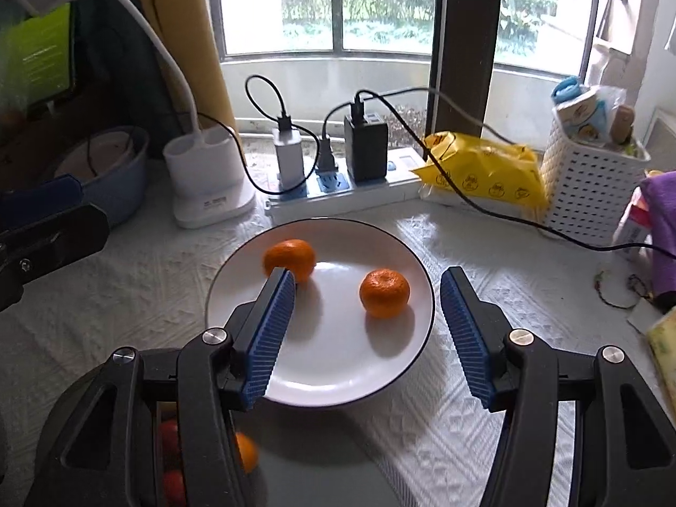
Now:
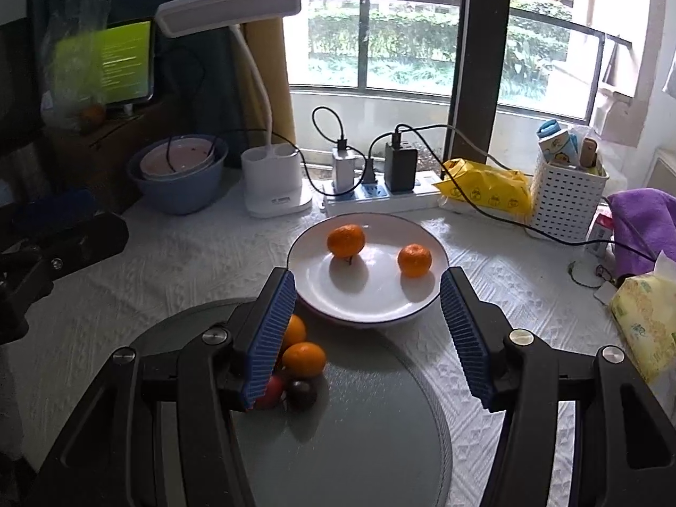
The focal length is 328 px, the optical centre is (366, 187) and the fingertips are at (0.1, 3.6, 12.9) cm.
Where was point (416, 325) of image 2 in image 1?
[388, 395]
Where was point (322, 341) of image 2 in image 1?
[260, 418]
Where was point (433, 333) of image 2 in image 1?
[412, 402]
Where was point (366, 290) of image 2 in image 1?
[319, 338]
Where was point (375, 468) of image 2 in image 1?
out of view
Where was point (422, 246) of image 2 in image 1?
[394, 272]
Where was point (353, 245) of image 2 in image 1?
[297, 274]
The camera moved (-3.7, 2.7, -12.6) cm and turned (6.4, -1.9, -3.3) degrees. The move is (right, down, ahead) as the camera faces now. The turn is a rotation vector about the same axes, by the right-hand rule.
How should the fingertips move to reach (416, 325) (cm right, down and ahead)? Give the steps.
Same point in image 1: (388, 395)
Lens distortion: too large to triangulate
Estimated depth ≈ 30.7 cm
Right of the camera ≈ 5.0 cm
Down from the camera ≈ 14.0 cm
From the fingertips = (right, down, depth) − fingertips = (5.0, 14.0, 30.7) − (0.1, 3.6, 12.9) = (4.9, 10.4, 17.8) cm
Between the fingers? no
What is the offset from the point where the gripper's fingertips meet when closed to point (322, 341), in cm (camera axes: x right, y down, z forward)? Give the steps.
Same point in image 1: (260, 418)
Lens distortion: too large to triangulate
Estimated depth ≈ 28.6 cm
Right of the camera ≈ -4.2 cm
Down from the camera ≈ 14.7 cm
From the fingertips = (right, down, depth) − fingertips = (-4.2, 14.7, 28.6) − (0.1, 3.6, 12.9) = (-4.3, 11.1, 15.7) cm
Between the fingers? no
